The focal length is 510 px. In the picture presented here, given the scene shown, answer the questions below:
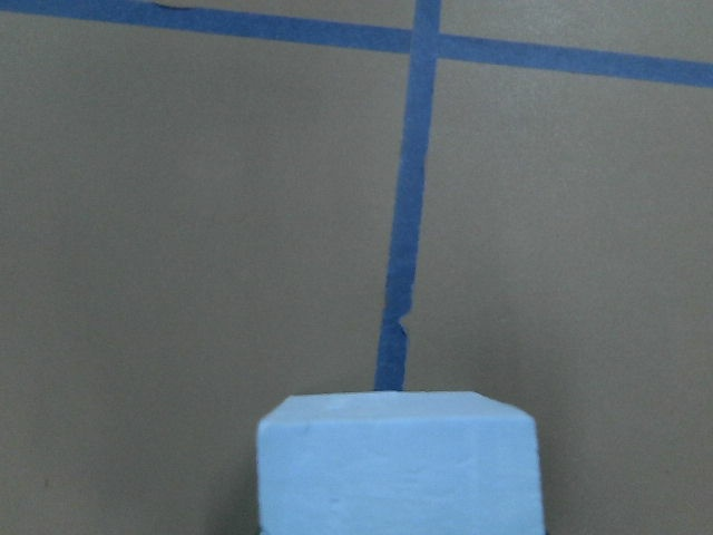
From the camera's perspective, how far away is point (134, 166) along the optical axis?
0.18 m

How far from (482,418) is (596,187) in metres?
0.11

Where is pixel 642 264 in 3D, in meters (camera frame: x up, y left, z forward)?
(0.000, -0.100, 0.179)

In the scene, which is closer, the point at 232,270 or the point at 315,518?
the point at 315,518

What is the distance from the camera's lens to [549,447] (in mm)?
170

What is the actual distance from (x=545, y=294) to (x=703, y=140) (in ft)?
0.27

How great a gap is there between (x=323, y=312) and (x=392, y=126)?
71 mm

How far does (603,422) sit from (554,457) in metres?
0.02

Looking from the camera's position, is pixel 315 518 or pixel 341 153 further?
pixel 341 153

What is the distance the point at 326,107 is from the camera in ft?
0.61

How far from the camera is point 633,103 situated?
0.617 ft

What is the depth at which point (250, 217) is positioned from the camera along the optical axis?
0.18m

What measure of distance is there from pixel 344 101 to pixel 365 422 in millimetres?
121

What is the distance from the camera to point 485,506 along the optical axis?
108 mm

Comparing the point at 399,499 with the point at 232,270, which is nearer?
the point at 399,499

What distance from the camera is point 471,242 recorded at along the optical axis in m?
0.18

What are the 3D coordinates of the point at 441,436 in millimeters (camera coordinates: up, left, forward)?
(-37, -18, 110)

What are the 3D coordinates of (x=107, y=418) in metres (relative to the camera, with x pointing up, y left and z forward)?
(-0.050, 0.082, 0.169)

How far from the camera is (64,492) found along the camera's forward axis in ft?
0.54

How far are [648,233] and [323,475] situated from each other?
0.470 feet

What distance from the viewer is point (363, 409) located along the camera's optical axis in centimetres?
12.8
